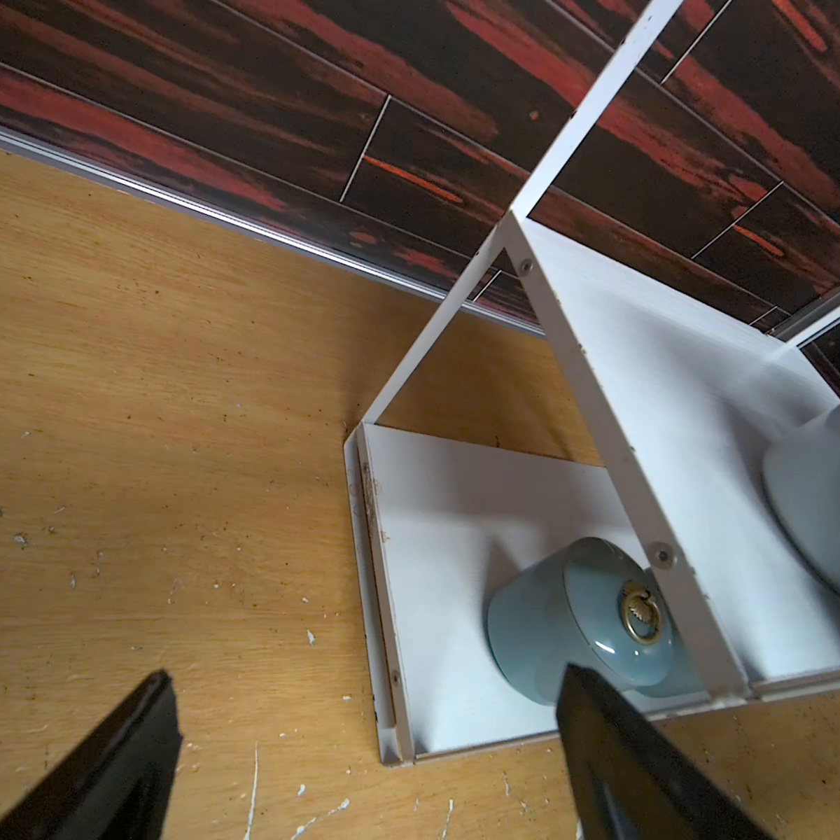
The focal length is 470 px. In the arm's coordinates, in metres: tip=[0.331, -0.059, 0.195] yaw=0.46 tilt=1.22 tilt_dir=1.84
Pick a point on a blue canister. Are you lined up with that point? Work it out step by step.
Blue canister: at (581, 610)
Where the gripper would land if lowered vertically: (184, 787)
Offset right in the image ≈ 0.157 m
Offset up in the image ≈ 0.064 m
Image right, in the arm's axes = (cos(yaw), sin(yaw)) = (cos(0.46), sin(0.46)) = (0.896, 0.444)
Image up, in the arm's axes = (-sin(yaw), cos(yaw)) = (-0.444, 0.896)
Move = offset right · image right + offset up · image up = 0.157 · (0.896, 0.444) + 0.064 · (-0.444, 0.896) = (0.112, 0.127) m
Target = tip + move = (0.331, -0.059) + (0.112, 0.127) = (0.443, 0.068) m
Length of the move = √(0.112² + 0.127²) = 0.169 m
Lined up (within 0.02 m)? 0.169 ≥ 0.02, so no
